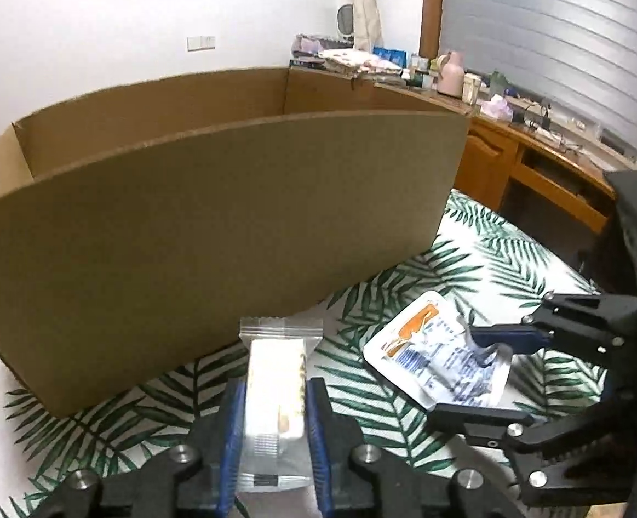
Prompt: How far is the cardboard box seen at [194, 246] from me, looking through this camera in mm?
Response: 129 mm.

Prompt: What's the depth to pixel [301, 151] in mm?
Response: 137 mm.

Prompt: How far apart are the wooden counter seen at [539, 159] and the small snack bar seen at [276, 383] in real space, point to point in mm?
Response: 1437 mm.

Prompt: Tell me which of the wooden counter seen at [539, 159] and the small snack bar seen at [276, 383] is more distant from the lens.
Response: The wooden counter.

